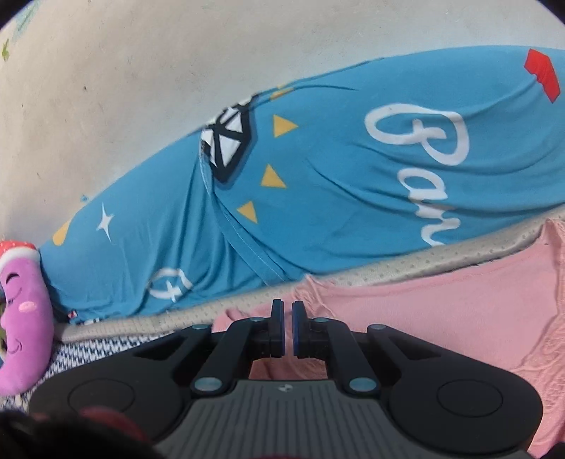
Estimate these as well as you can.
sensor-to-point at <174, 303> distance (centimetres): 28
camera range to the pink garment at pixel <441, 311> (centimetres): 15
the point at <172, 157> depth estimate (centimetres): 24
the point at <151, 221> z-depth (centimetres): 26
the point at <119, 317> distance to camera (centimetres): 32
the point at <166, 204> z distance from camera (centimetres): 25
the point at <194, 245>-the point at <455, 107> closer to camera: point at <455, 107>
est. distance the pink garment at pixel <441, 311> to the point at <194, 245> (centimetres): 22
